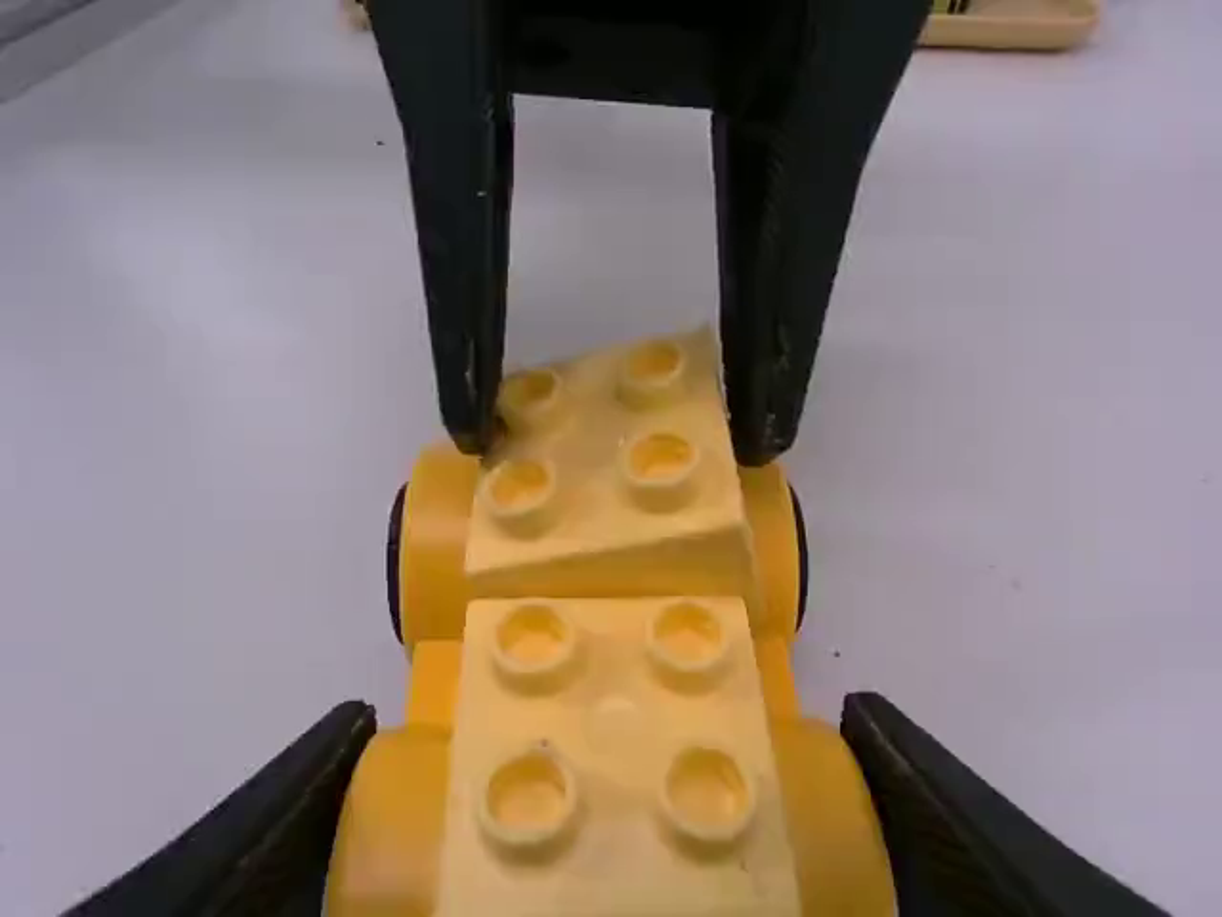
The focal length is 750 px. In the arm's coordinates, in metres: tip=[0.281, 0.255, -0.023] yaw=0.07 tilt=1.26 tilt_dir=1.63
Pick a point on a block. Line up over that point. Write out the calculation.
Block: at (611, 742)
Where the gripper would land: (618, 741)
Error right in the picture ≈ -0.002 m
Error up in the picture ≈ -0.010 m
Picture right, in the arm's axes = (cos(yaw), sin(yaw)) = (cos(0.07), sin(0.07)) = (0.998, 0.070)
Picture up, in the arm's axes = (-sin(yaw), cos(yaw)) = (-0.070, 0.998)
Move = error right * picture right + error up * picture up = -0.002 * (0.998, 0.070) + (-0.010) * (-0.070, 0.998) = (-0.001, -0.010) m
Target = tip + move = (0.281, 0.255) + (-0.001, -0.010) = (0.280, 0.245) m
Distance to move = sqrt((-0.001)^2 + (-0.010)^2) = 0.010 m
Lined up before the move (within 0.02 m)? 0.010 < 0.02, so yes
